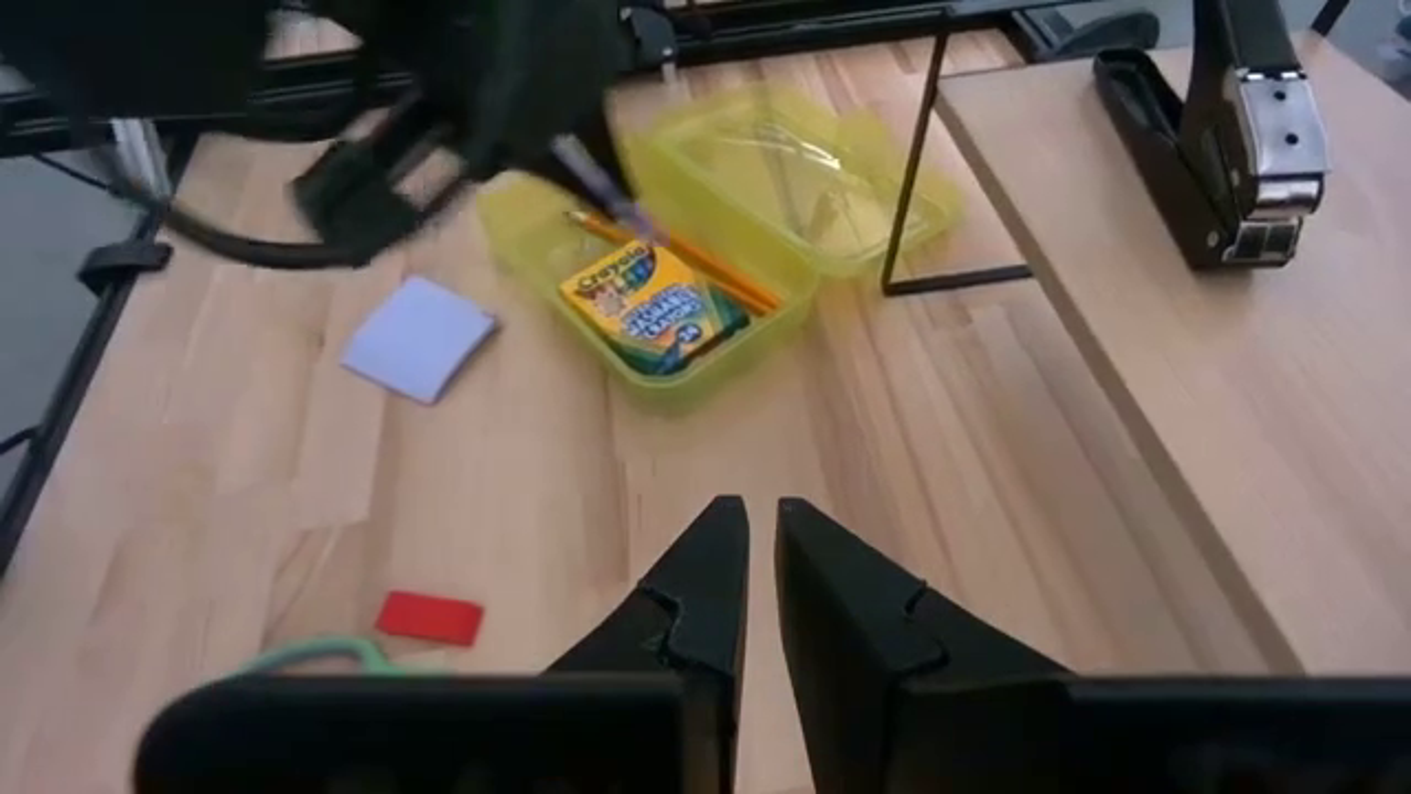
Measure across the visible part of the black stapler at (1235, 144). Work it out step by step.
Real size ≈ 8.5 cm
Edges: (1193, 59), (1292, 256)
Size in pixels = √((1292 − 1193)² + (256 − 59)²) = 220 px
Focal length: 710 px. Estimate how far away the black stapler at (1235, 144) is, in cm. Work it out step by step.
Distance from the camera = focal length × real size ÷ size in pixels = 710 × 8.5 ÷ 220 = 27.4 cm
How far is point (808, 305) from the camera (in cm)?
44.0
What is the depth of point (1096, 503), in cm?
38.1
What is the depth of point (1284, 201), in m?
0.239
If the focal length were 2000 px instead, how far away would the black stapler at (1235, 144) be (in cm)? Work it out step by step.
Distance from the camera = focal length × real size ÷ size in pixels = 2000 × 8.5 ÷ 220 = 77.3 cm
